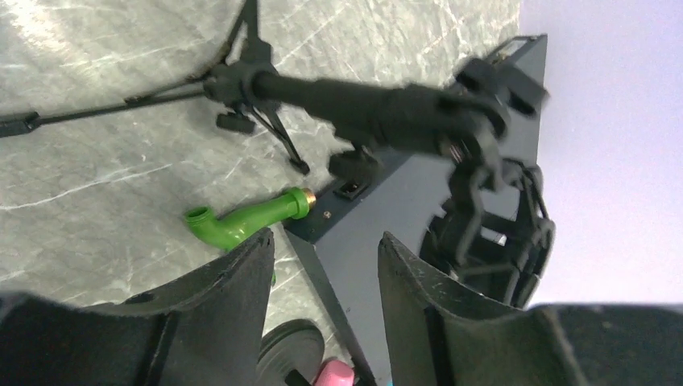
How far past the fingertips, in the pointing direction, is the green T-shaped fitting near column 224, row 232?
Answer: Approx. 2.2 inches.
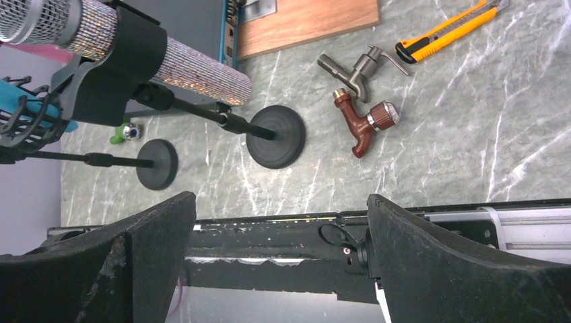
How far past the fingertips, in the pointing direction, is the microphone near column 70, row 23?
Answer: Approx. 3.7 inches.
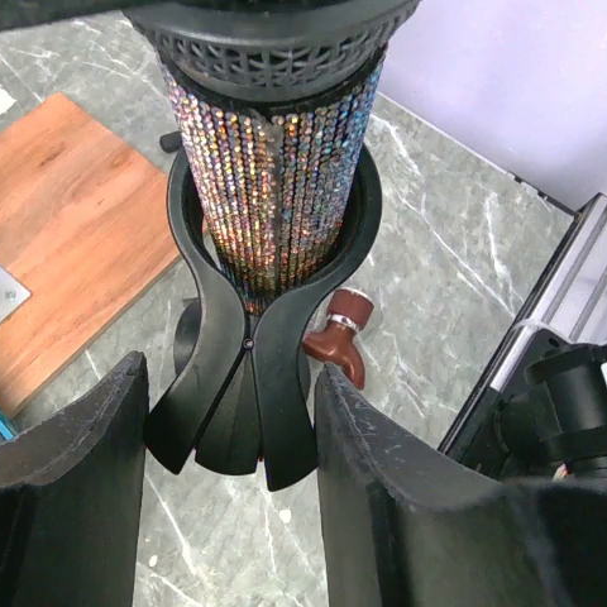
How far past the fingertips, in the pointing direction, is the wooden board near column 61, row 192?
Answer: Approx. 12.8 inches.
